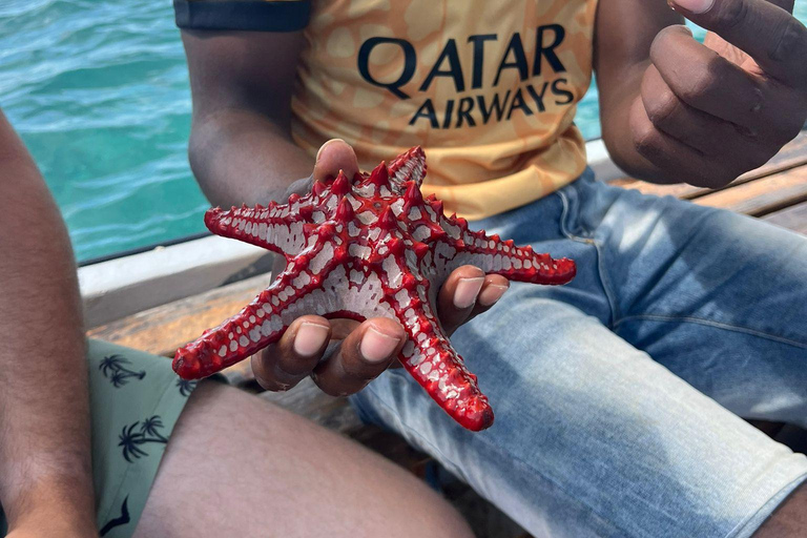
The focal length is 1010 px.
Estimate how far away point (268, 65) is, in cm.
85.2
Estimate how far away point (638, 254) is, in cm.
88.8
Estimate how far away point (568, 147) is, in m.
0.935
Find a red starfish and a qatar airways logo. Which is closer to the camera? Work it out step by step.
Red starfish: at (366, 273), depth ≈ 64.4 cm
Qatar airways logo: at (476, 77), depth ≈ 85.6 cm
Depths: 64.4 < 85.6
Answer: red starfish
